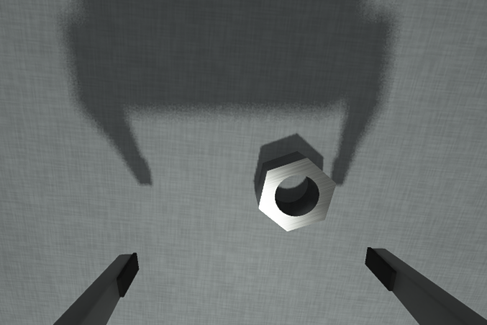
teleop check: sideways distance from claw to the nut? 3.4 cm to the right.
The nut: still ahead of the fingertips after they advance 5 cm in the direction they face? No.
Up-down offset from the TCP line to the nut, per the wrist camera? 1.0 cm up.
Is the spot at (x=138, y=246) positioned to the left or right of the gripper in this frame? Left.
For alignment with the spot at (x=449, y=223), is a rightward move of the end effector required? Yes.
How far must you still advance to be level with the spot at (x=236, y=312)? 4.8 cm.
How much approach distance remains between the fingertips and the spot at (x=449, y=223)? 4.4 cm.
